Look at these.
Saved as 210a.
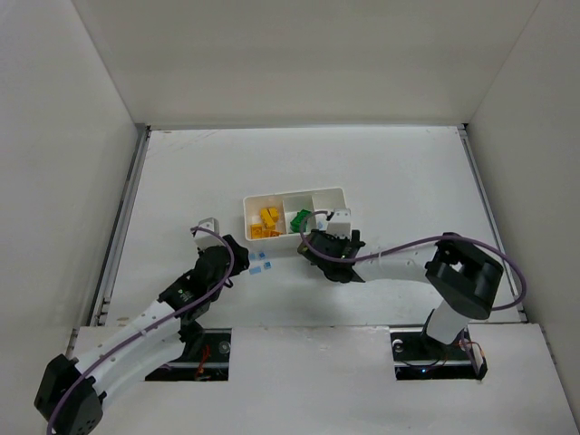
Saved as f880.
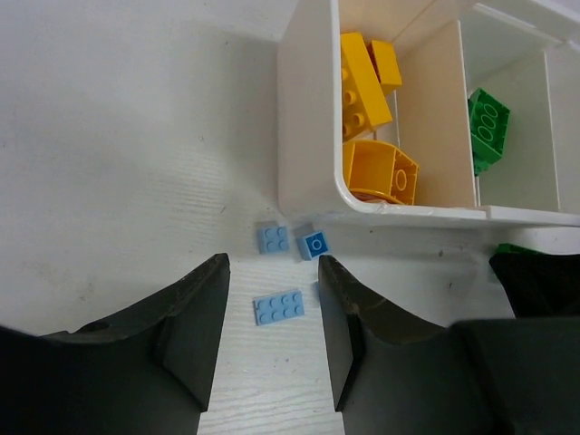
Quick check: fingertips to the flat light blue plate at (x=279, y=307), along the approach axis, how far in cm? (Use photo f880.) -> 1.7
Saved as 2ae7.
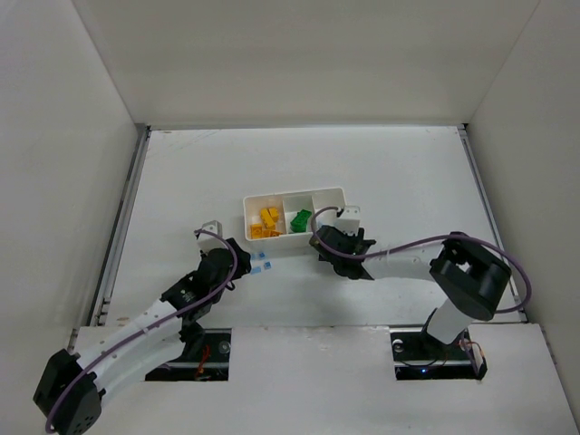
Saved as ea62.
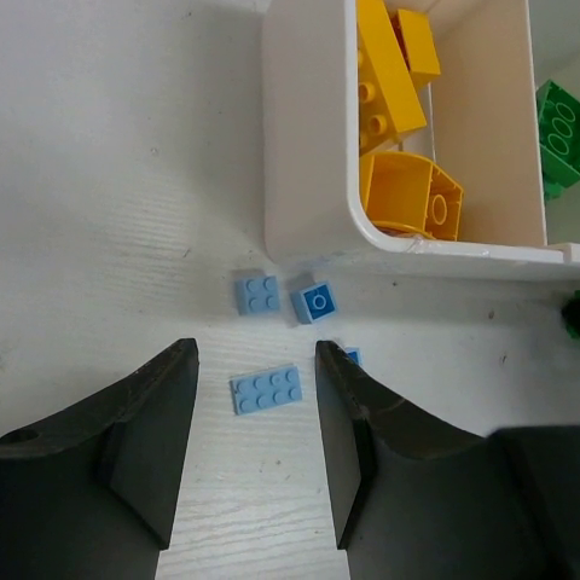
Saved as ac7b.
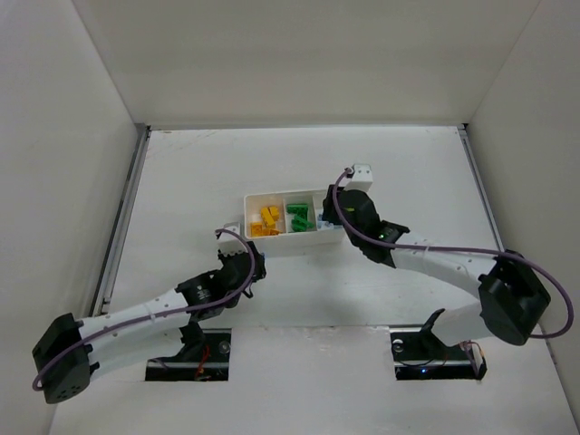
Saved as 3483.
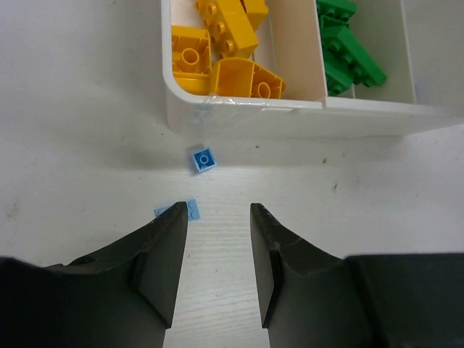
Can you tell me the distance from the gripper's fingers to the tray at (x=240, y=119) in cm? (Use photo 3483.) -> 5.6
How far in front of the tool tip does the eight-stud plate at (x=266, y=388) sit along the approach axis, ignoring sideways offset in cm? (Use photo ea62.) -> 2.0
